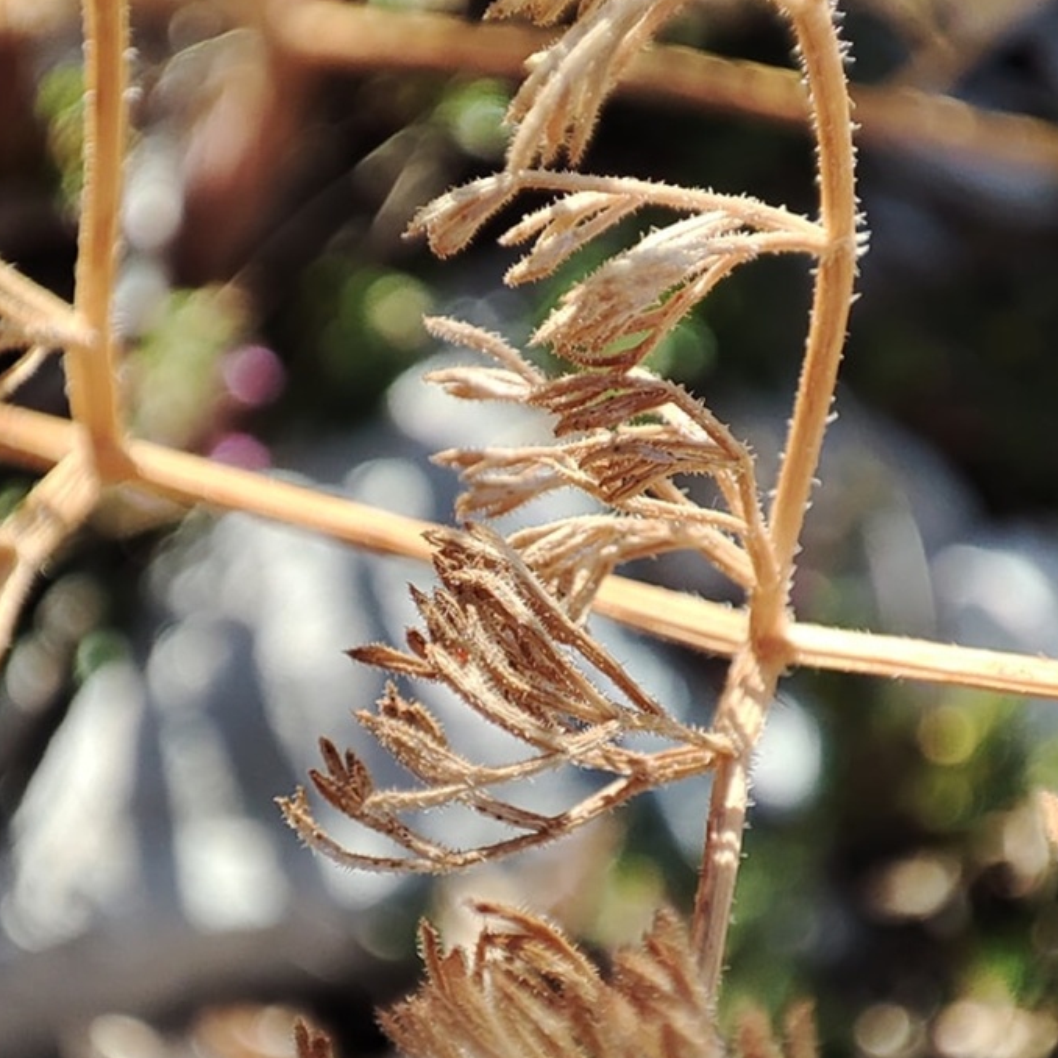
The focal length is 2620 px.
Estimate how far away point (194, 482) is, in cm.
12.9
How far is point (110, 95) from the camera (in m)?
0.12
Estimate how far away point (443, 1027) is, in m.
0.10
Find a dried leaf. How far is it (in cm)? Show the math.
Pixel: (511, 695)
Edges: (281, 801), (623, 668)
Size in pixels = √((623 − 281)² + (801 − 668)²) = 367 px
Actual size ≈ 1.4 cm
Depth = focal length × actual size ÷ size in pixels = 2620 × 1.4 ÷ 367 = 10.0 cm
